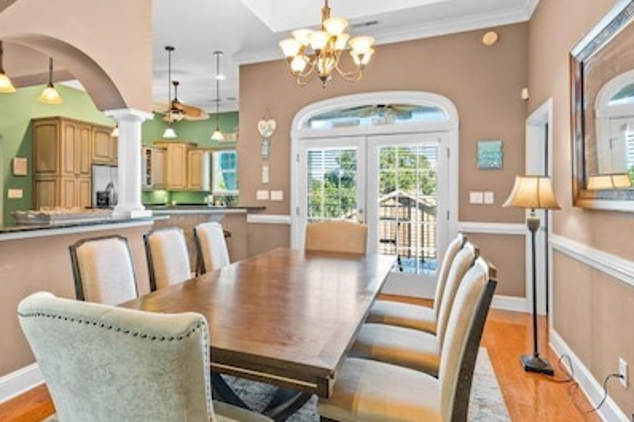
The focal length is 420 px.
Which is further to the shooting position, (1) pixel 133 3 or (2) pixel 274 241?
(2) pixel 274 241

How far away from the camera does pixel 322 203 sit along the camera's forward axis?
5.24m

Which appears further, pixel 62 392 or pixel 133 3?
pixel 133 3

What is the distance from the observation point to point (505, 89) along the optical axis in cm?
453

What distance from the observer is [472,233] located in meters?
4.73

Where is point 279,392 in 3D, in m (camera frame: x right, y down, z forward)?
(-0.21, 0.93, 2.16)

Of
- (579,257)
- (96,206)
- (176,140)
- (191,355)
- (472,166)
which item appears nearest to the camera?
(191,355)

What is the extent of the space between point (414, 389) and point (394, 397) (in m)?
0.12

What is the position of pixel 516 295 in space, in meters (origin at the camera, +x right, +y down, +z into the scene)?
(1.96, 0.84, 4.59)

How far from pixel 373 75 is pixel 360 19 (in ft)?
2.32

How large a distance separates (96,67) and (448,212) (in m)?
3.75

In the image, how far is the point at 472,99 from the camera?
462 cm

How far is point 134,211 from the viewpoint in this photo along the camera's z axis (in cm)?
327

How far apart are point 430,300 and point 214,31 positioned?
12.7ft

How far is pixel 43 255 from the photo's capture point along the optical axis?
249 cm

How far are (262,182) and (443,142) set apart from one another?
225 centimetres

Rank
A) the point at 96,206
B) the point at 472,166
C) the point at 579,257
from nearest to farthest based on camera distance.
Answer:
the point at 579,257 → the point at 472,166 → the point at 96,206

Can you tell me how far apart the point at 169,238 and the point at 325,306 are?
4.18ft

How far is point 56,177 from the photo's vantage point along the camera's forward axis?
223 inches

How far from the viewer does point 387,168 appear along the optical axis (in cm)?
498

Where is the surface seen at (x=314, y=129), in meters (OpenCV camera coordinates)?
(-0.07, -1.02, 5.18)

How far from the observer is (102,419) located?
3.05ft

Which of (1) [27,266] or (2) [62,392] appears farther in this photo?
(1) [27,266]
